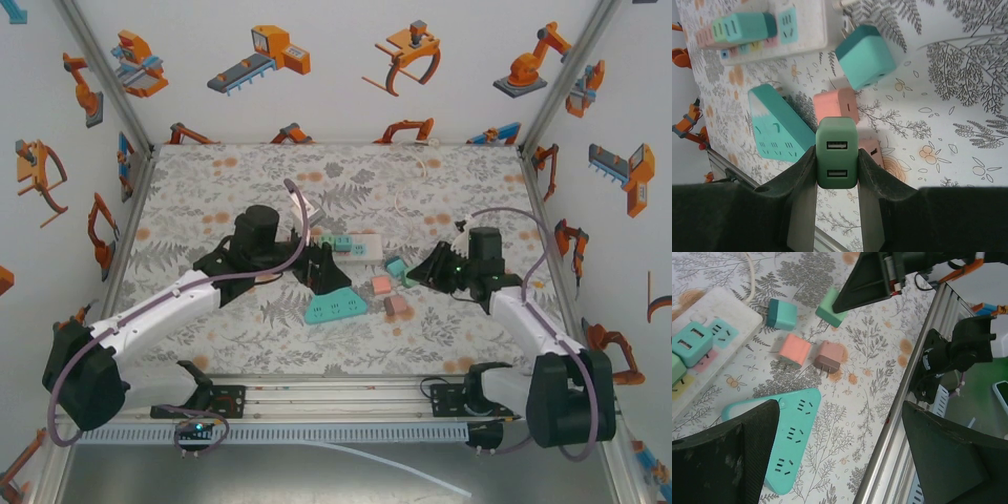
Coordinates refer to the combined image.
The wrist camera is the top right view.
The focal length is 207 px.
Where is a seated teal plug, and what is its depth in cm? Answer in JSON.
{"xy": [745, 26], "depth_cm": 21.8}
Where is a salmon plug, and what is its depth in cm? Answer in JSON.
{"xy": [836, 105], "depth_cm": 21.2}
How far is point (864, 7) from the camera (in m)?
0.195
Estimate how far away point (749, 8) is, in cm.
27.9
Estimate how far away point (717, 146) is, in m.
0.670
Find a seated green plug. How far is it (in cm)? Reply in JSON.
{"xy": [719, 29], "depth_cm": 24.9}
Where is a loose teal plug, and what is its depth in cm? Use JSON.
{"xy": [869, 57], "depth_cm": 17.3}
